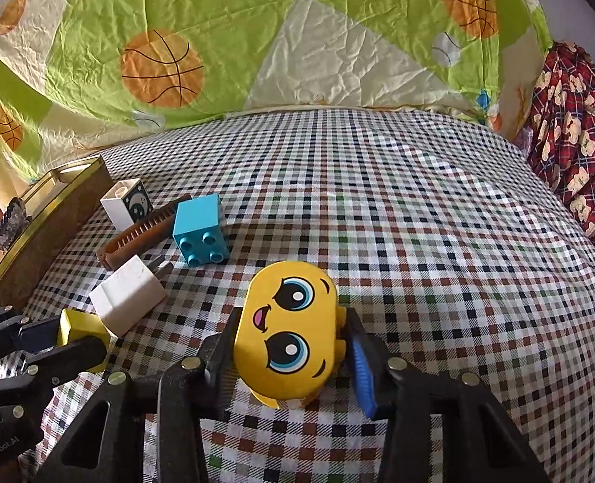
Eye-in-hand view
The spot at [143, 381] — depth?
65 millimetres

Estimate the true distance between the spot at [143, 381] and the spot at [455, 425].
100 millimetres

What's the distance from my viewpoint to the spot at [284, 201]?
217 millimetres

how far away is the spot at [455, 425] from the camera in this shot
50 millimetres

depth of the spot at [320, 362]
84 millimetres

Distance from camera to the spot at [369, 276]: does it exceed 90 millimetres? Answer yes or no.
yes

